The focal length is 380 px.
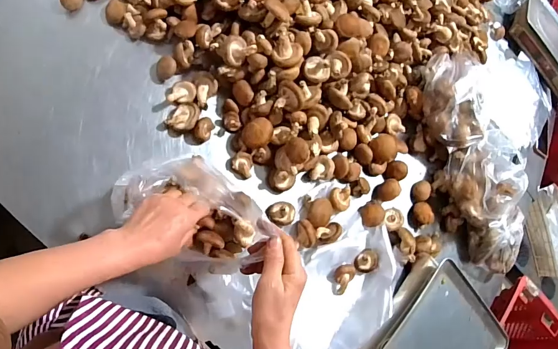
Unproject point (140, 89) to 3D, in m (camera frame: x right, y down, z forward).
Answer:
(-0.246, -0.154, 0.644)

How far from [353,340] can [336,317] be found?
59 millimetres

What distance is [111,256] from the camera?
1.396 feet

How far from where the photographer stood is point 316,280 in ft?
2.220

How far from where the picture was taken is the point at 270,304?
417 millimetres

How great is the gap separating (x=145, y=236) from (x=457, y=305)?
0.601 meters

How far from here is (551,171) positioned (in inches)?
45.51

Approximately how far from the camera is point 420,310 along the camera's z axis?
64.6cm

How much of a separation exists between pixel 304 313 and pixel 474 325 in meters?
0.381

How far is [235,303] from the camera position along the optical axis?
59.9cm

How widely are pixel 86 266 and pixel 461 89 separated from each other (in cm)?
73.2

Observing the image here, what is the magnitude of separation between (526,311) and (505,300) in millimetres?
123

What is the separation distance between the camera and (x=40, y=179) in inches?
22.03

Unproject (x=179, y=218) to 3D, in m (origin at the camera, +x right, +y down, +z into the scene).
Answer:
(-0.129, 0.058, 0.490)

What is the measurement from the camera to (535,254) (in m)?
1.856

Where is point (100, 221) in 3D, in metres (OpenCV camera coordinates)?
(-0.301, 0.082, 0.598)

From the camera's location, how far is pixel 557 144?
1.053 metres
